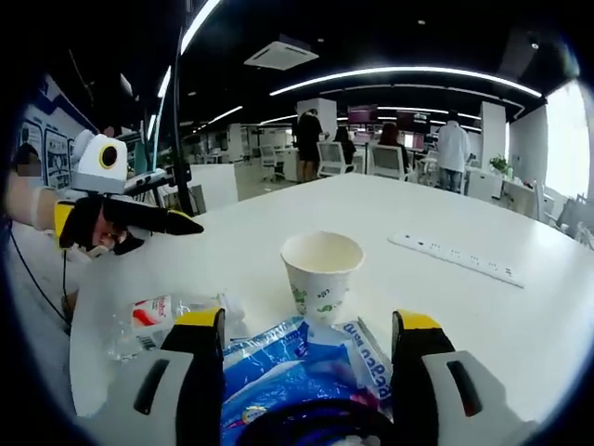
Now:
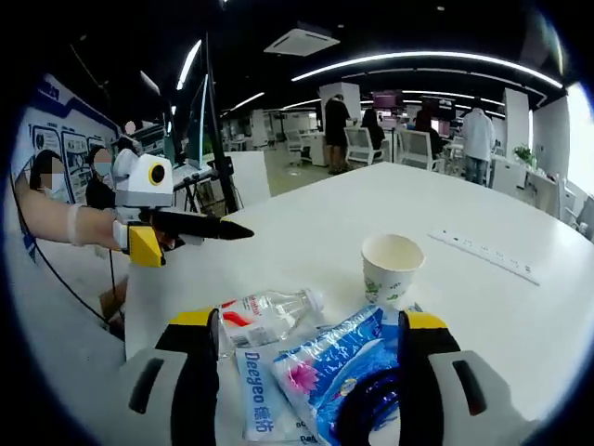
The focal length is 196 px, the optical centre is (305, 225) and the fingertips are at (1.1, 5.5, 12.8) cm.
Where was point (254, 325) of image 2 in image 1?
[157, 327]
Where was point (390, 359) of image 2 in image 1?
[314, 388]
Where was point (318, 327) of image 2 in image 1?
[232, 339]
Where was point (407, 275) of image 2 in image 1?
[342, 279]
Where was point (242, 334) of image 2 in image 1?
[147, 335]
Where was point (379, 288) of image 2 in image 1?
[304, 296]
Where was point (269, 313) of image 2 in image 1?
[173, 314]
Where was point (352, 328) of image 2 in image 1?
[268, 344]
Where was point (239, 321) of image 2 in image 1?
[146, 320]
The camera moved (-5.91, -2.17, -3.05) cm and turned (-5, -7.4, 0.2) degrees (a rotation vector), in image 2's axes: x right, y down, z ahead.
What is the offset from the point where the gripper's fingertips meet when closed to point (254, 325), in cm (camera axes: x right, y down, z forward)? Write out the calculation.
Same point in image 1: (157, 327)
Lens distortion: too large to triangulate
Depth by eye ~ 16.9 cm
Right of the camera ~ -4.9 cm
Down from the camera ~ 9.7 cm
Offset = (right, down, depth) - fingertips = (-4.9, 9.7, 16.9) - (1.1, 5.5, 12.8) = (-6.0, 4.2, 4.1) cm
Is that point where the fingertips would close? no
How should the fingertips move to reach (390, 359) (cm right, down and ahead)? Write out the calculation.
Same point in image 1: (314, 388)
Lens distortion: too large to triangulate
Depth by eye ~ 14.0 cm
Right of the camera ~ 8.0 cm
Down from the camera ~ 12.5 cm
Offset = (right, down, depth) - fingertips = (8.0, 12.5, 14.0) - (1.1, 5.5, 12.8) = (6.9, 7.0, 1.2) cm
Is that point where the fingertips would close? no
